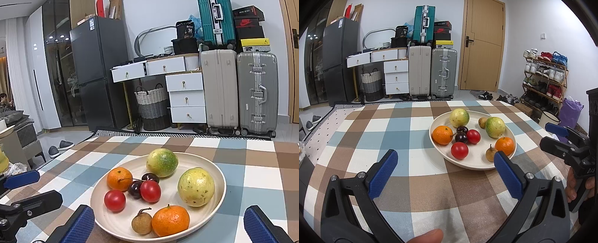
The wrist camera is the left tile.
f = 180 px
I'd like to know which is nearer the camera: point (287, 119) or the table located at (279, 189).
The table located at (279, 189) sits closer.
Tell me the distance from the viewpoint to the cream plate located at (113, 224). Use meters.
Looks like 0.207 m.
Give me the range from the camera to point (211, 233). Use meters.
Point (211, 233) sits about 0.168 m away.
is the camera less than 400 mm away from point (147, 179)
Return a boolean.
true
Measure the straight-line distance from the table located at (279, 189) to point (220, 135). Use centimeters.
It comes to 137.5 cm.
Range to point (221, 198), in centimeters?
The camera is 18.6 cm from point (221, 198).
